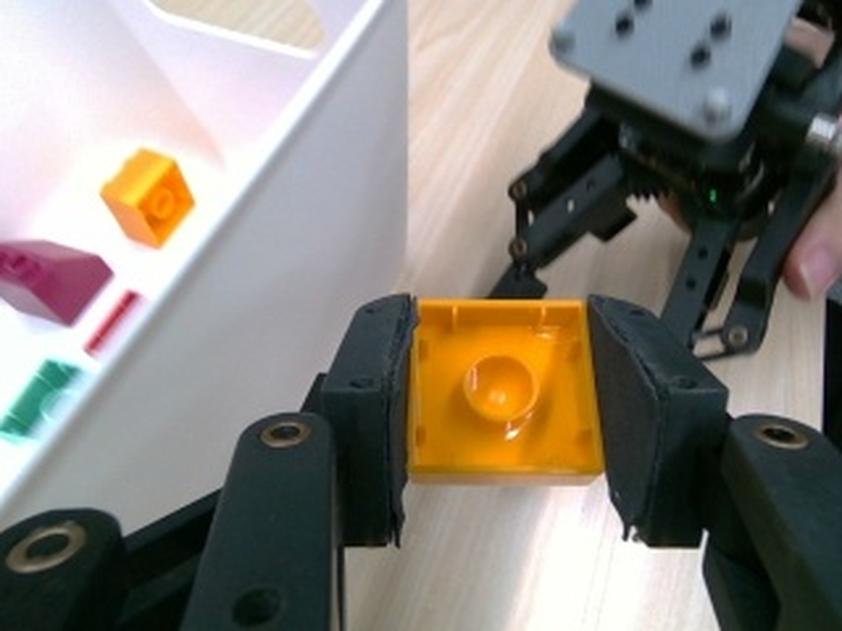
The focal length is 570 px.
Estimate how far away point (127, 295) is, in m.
0.244
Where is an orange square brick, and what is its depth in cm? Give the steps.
Location: (148, 198)
Opposite edges: (122, 227), (177, 167)
Size in the image = sqrt((177 - 122)**2 + (227 - 167)**2) = 81 px
Real size ~ 3.8 cm
Distance = focal length * real size / size in the image = 570 * 3.8 / 81 = 26.7 cm
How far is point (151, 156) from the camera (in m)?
0.262
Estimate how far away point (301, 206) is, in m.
0.132
